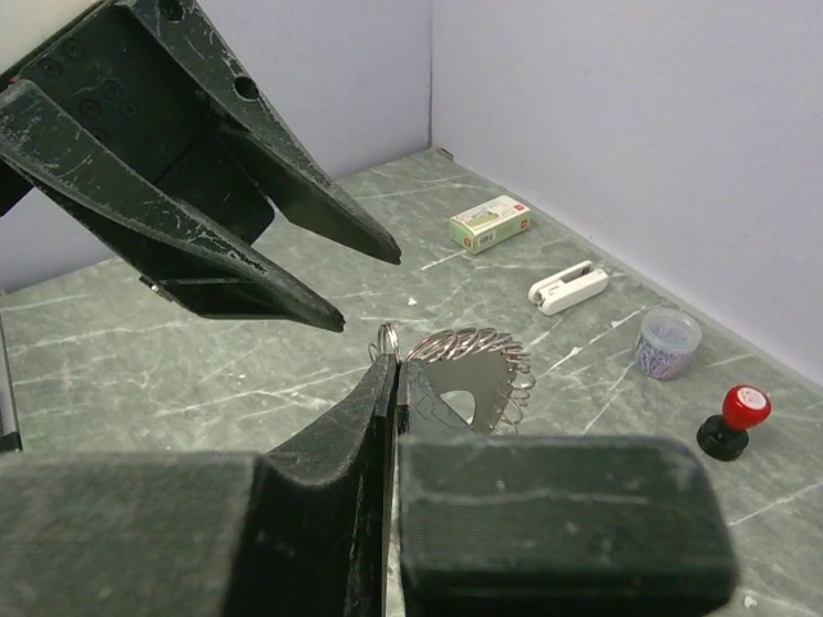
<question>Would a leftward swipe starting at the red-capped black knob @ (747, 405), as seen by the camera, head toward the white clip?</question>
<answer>Yes</answer>
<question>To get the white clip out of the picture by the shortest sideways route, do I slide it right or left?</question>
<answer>Right</answer>
